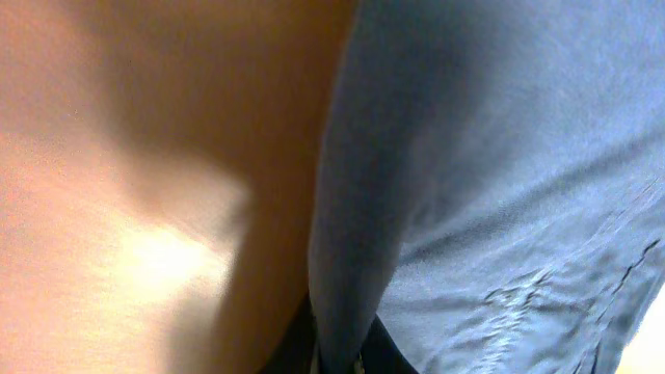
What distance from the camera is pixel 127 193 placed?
0.382ft

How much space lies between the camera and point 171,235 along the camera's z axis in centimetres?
12.5

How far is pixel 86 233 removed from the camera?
0.381 feet

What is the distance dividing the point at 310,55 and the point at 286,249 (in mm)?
76

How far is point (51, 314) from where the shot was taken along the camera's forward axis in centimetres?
12.1

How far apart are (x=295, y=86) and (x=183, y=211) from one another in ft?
0.201

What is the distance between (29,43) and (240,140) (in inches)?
2.57

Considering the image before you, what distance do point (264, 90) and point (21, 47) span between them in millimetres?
70

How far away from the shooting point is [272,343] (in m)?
0.151

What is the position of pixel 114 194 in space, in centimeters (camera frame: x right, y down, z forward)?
(-7.6, 0.3, 11.5)

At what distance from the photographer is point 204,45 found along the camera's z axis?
11.0 centimetres

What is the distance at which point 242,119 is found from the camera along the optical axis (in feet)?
0.394

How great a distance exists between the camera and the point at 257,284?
140 millimetres

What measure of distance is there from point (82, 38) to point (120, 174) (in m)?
0.043

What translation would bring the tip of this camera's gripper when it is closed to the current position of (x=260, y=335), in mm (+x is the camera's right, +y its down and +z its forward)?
(-32, 31, 53)

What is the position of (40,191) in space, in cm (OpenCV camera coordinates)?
(-9.6, 0.1, 10.9)

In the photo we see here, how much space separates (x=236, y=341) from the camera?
0.145m

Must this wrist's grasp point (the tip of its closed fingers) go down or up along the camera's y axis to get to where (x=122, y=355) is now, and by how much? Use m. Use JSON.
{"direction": "down", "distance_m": 0.033}

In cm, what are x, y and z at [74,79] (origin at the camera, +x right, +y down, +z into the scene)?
(-8.1, -3.3, 10.3)

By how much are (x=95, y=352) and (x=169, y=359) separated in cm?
2.7

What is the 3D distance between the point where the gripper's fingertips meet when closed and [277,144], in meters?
0.062
